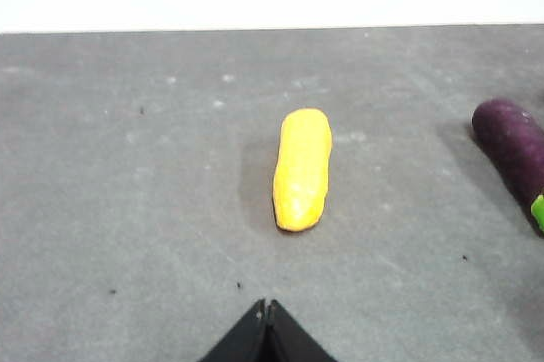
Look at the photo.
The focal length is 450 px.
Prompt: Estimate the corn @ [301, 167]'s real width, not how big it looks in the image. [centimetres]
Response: 3.7 cm.

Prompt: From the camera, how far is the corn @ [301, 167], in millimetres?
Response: 310 mm.

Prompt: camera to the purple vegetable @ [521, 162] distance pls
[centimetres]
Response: 34.3 cm.

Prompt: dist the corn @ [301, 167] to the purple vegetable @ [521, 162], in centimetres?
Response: 17.1 cm.

